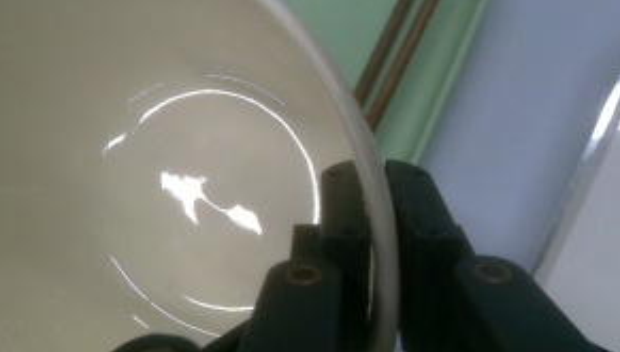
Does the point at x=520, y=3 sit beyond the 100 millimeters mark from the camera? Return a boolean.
true
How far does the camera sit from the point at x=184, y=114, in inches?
Approximately 6.4 inches.
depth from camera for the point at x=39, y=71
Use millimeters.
Roughly 142 millimeters from the viewpoint.
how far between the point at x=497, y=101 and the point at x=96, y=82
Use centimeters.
Around 13.9 centimeters.
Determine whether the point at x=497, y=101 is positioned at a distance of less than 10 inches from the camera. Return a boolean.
true
